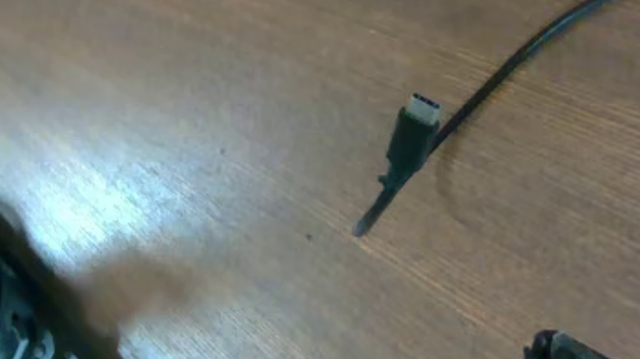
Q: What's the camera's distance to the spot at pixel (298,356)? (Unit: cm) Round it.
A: 31 cm.
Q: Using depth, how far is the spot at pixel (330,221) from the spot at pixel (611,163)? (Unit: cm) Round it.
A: Approximately 13 cm.
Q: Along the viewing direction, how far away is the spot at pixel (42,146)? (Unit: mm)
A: Close to 453 mm.
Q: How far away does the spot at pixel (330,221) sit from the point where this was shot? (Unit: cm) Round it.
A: Its depth is about 32 cm.
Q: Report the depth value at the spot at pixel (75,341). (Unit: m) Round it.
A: Depth: 0.38 m.
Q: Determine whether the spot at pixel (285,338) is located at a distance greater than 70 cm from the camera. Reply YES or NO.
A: NO
